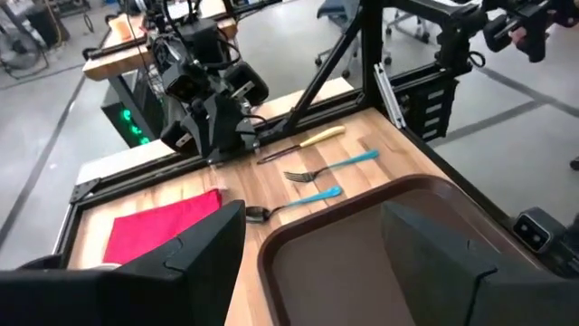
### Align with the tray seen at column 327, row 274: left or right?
Right, I think.

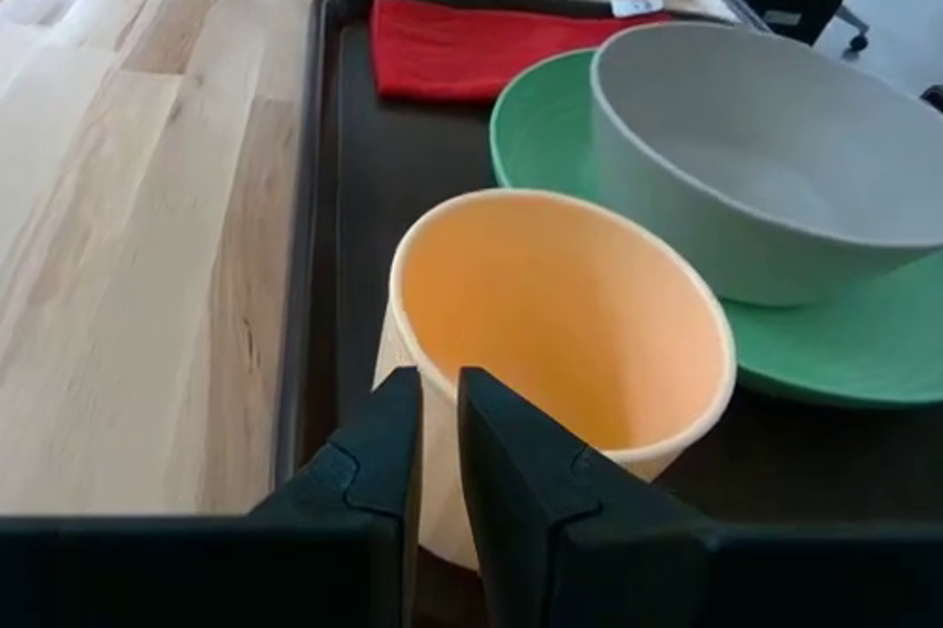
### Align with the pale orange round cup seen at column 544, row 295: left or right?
Right, I think.

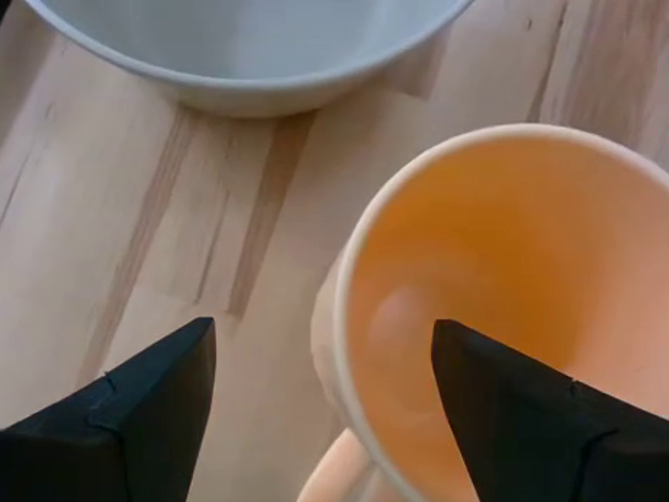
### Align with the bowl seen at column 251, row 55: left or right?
Left, I think.

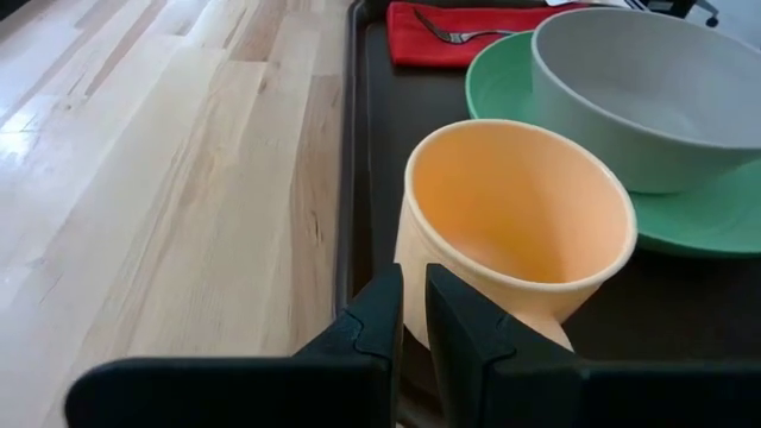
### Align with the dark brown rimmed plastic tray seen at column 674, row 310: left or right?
Right, I think.

